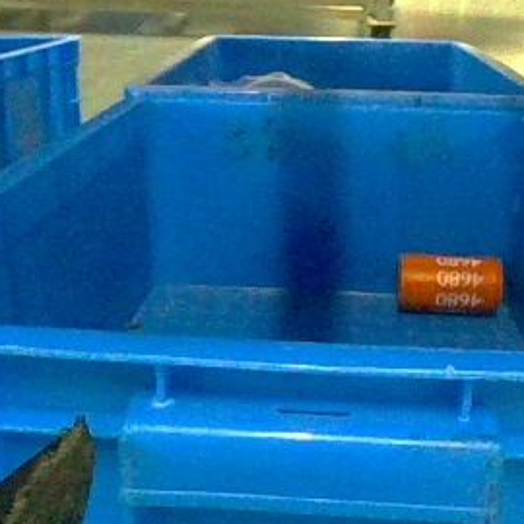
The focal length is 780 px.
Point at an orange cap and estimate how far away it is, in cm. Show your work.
Pixel: (435, 284)
Opposite edges: (398, 284), (503, 284)
Size in the image = 503 - 398 = 105 px
True size ~ 7.9 cm
Distance from the camera = focal length * true size / size in the image = 780 * 7.9 / 105 = 58.7 cm
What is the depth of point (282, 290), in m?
0.63
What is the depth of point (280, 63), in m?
1.02
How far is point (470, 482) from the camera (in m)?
0.21
